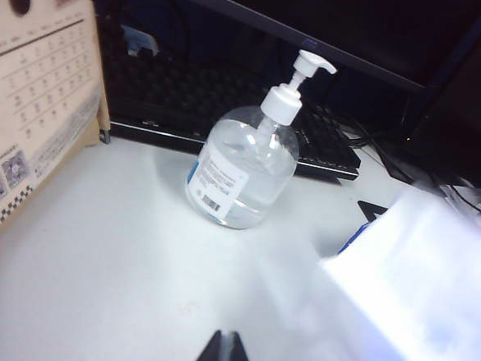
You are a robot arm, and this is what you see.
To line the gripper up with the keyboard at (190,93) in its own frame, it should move 7.7 centimetres left and 3.3 centimetres down.
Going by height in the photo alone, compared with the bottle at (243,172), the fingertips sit lower.
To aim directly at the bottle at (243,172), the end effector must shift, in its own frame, down.
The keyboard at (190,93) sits 37.2 centimetres from the gripper's fingertips.
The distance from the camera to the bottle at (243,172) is 31.0 centimetres.
